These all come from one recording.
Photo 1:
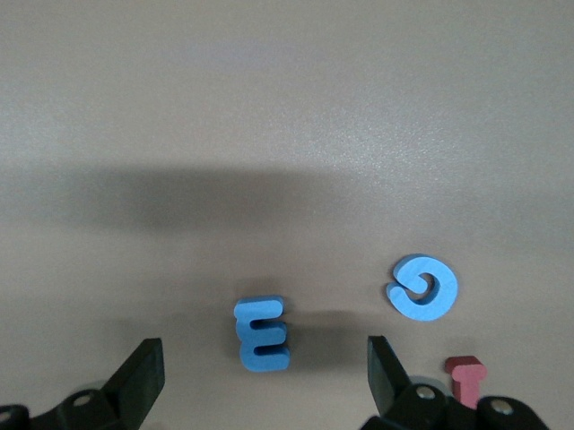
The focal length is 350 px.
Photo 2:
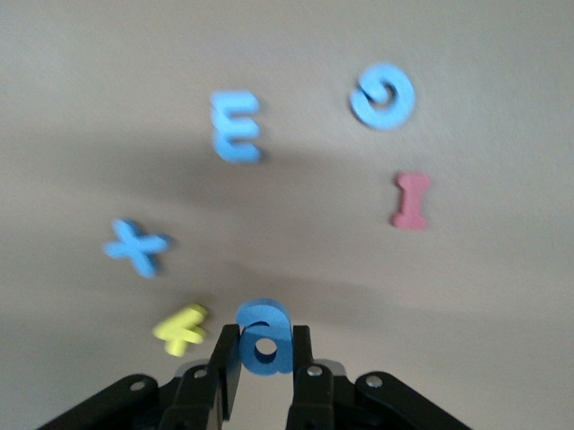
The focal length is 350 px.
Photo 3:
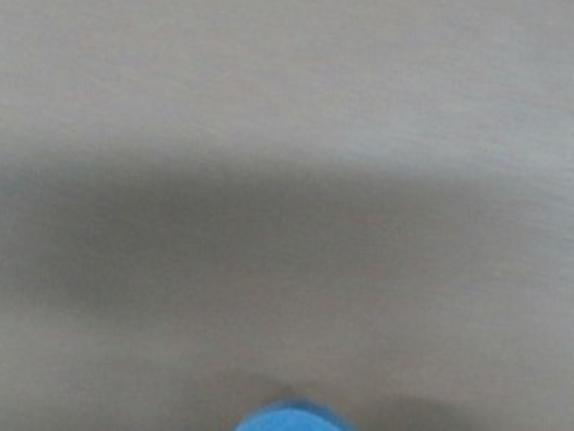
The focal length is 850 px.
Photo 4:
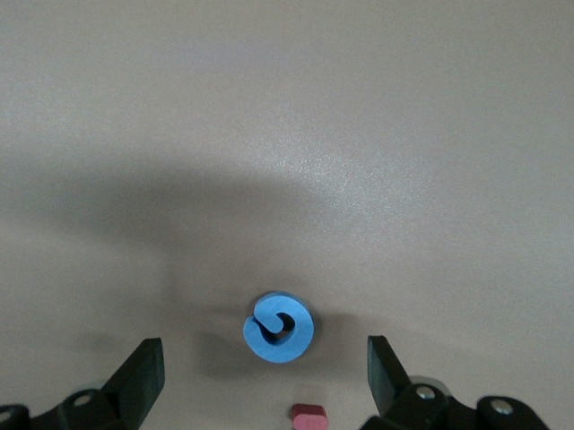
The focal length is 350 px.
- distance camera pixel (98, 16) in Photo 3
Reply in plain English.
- Approximately 18.7 centimeters.
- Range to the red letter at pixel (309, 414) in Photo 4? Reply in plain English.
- The red letter at pixel (309, 414) in Photo 4 sits about 16.5 centimeters away.
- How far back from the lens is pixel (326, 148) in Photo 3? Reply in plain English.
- Depth: 18.0 centimeters.
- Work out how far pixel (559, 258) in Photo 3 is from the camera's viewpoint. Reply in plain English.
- Looks like 17.3 centimeters.
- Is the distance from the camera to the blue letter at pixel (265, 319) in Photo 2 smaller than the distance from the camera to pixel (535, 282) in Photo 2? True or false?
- true
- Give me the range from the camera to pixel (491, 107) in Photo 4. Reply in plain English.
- About 16.9 centimeters.
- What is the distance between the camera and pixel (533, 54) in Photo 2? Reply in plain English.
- It's 18.1 centimeters away.
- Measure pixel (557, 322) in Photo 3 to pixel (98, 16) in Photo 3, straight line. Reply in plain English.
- roughly 11.8 centimeters
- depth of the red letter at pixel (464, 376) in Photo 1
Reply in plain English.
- About 17.0 centimeters from the camera.
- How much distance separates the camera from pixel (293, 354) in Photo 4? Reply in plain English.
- I'd estimate 16.2 centimeters.
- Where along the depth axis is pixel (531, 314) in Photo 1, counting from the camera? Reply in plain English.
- Estimated at 17.3 centimeters.
